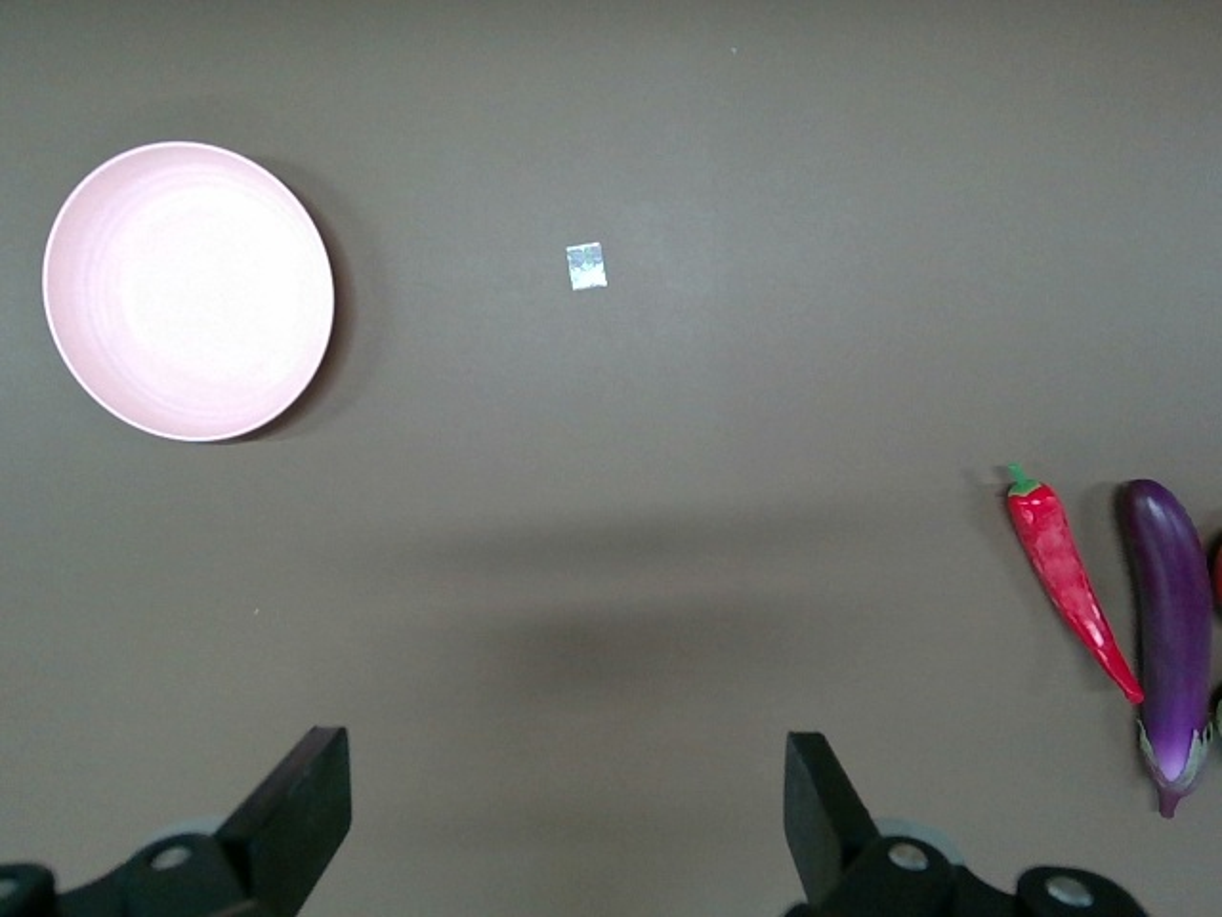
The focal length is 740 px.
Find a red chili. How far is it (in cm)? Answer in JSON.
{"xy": [1070, 602], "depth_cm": 51.9}
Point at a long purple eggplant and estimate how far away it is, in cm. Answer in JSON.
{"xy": [1169, 631], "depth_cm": 50.8}
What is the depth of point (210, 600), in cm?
55.2
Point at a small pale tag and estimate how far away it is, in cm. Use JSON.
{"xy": [587, 266], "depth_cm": 51.5}
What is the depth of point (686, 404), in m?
0.525
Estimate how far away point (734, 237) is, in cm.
51.1
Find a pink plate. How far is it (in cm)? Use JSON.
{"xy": [188, 293], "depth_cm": 51.8}
